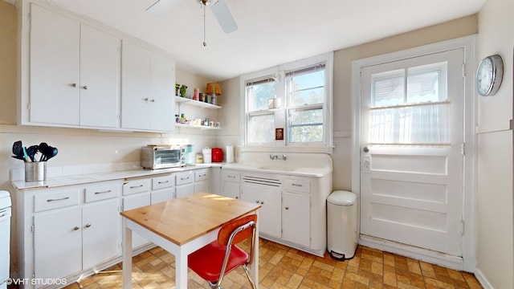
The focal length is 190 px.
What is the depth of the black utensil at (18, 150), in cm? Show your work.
Endpoints: (18, 140), (20, 159)
True size ~ 17.4 cm
Size in pixels = sqrt((20 - 18)**2 + (159 - 140)**2) = 19 px
Distance from the camera = focal length * true size / size in pixels = 190 * 17.4 / 19 = 174.0 cm
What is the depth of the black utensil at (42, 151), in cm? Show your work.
Endpoints: (43, 142), (42, 161)
True size ~ 18.3 cm
Size in pixels = sqrt((43 - 42)**2 + (161 - 142)**2) = 19 px
Distance from the camera = focal length * true size / size in pixels = 190 * 18.3 / 19 = 183.0 cm
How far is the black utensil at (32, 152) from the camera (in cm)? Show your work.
Endpoints: (32, 145), (32, 161)
True size ~ 15.5 cm
Size in pixels = 161 - 145 = 16 px
Distance from the camera = focal length * true size / size in pixels = 190 * 15.5 / 16 = 184.1 cm
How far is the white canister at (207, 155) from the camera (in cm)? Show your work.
Endpoints: (206, 147), (207, 163)
True size ~ 29.1 cm
Size in pixels = sqrt((207 - 206)**2 + (163 - 147)**2) = 16 px
Distance from the camera = focal length * true size / size in pixels = 190 * 29.1 / 16 = 345.6 cm
